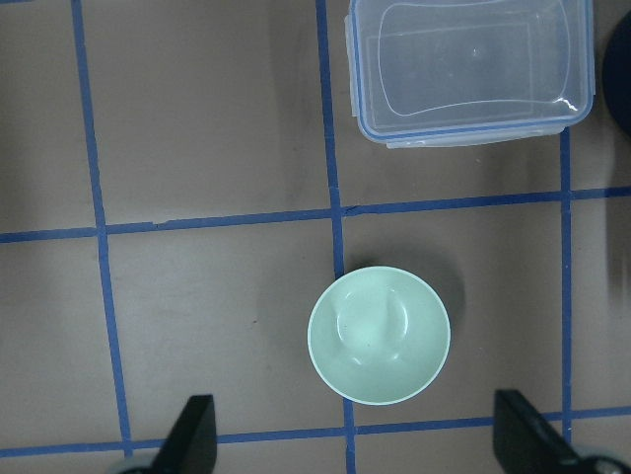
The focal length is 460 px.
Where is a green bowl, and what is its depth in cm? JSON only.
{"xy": [378, 333], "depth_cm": 48.1}
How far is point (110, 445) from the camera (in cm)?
50.2
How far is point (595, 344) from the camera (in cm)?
48.7
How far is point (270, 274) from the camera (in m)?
0.48
